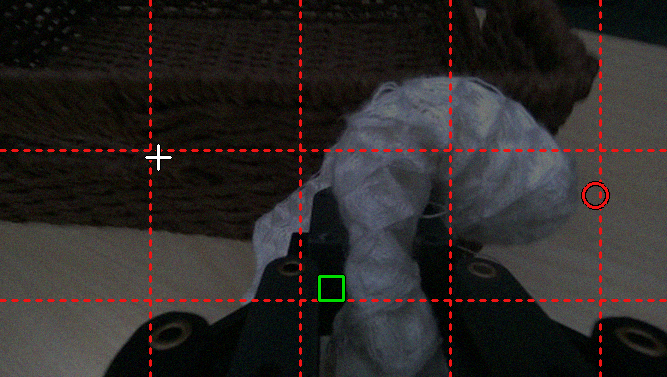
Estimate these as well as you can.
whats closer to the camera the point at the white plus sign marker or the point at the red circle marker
The point at the white plus sign marker.

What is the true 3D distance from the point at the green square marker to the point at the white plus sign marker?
Around 11.1 centimeters.

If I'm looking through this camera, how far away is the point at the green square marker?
Around 7.9 centimeters.

